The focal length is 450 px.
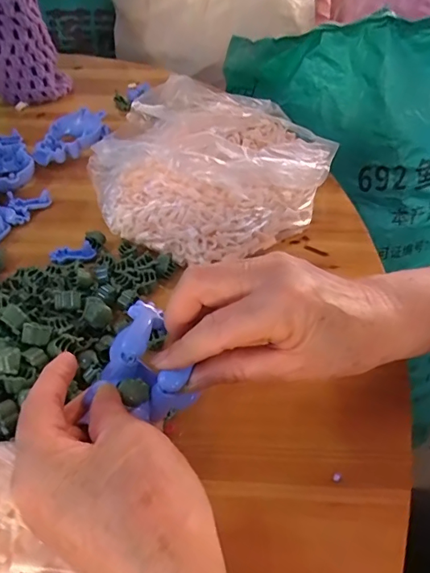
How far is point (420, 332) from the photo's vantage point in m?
0.246

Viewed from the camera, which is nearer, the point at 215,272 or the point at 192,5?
the point at 215,272

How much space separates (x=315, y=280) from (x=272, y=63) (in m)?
0.469

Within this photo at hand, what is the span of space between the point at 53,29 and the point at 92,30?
108mm

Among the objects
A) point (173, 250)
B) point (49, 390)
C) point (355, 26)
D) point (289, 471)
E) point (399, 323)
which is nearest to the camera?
point (49, 390)

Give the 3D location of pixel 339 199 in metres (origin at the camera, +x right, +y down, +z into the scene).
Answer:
(0.124, -0.087, 0.452)

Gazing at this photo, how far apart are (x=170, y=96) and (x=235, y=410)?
319 millimetres

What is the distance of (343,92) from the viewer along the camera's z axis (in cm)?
56.9

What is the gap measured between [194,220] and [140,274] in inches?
2.52

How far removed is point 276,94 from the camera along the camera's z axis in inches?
24.79

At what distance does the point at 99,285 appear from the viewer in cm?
35.7

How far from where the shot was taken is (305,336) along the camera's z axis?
0.215 m

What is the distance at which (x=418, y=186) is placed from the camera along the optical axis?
23.52 inches

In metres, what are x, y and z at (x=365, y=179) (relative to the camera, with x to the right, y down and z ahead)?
(0.200, -0.142, 0.602)

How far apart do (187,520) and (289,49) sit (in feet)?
1.863

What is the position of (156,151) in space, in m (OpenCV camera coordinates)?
(-0.048, -0.109, 0.366)

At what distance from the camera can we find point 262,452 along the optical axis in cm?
27.2

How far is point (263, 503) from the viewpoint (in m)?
0.250

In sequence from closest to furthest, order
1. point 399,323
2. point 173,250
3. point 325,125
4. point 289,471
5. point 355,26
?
point 399,323 → point 289,471 → point 173,250 → point 355,26 → point 325,125

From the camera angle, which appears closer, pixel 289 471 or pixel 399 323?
pixel 399 323

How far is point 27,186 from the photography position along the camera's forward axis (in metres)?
0.486

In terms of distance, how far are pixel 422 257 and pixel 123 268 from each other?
477 mm

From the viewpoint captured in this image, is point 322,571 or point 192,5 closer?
point 322,571
